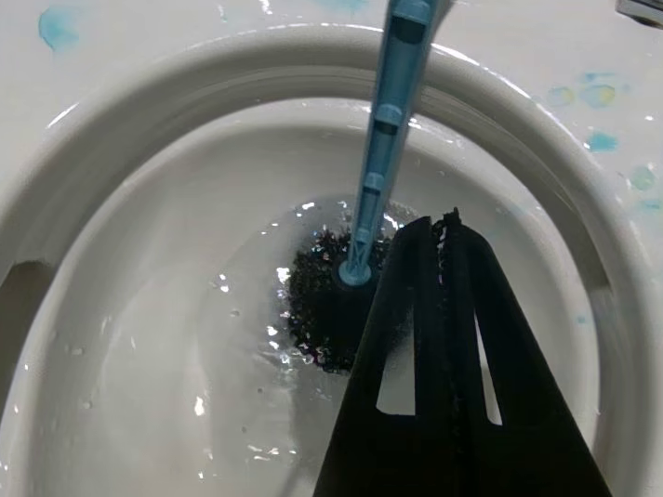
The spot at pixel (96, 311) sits 33.0 cm from the camera.
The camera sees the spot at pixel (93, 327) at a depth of 33.2 cm.
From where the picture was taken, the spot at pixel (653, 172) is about 23.0 cm away.
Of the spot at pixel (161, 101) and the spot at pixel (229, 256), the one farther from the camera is the spot at pixel (229, 256).
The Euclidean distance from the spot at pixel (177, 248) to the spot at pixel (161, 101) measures 10.8 cm.
